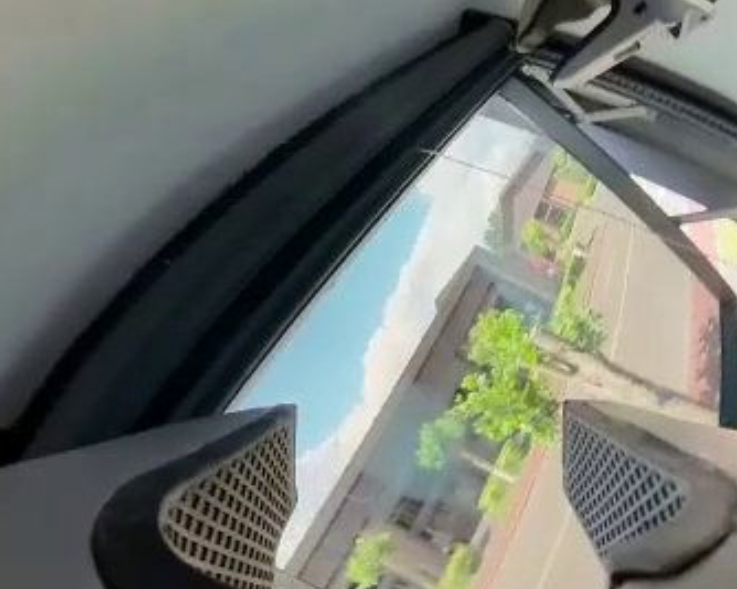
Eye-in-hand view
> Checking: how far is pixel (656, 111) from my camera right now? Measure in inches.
15.5 inches
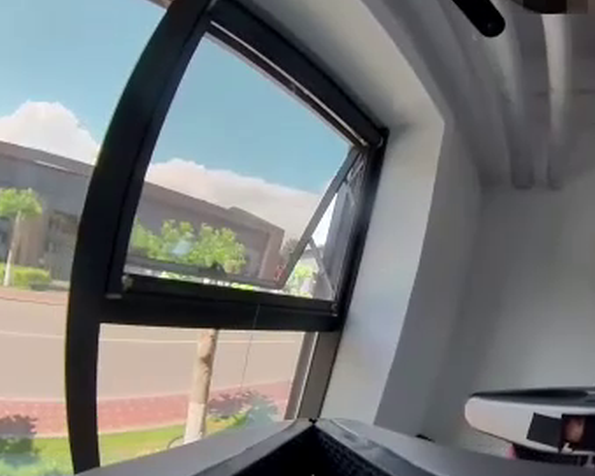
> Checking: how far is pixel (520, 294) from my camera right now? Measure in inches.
53.4 inches
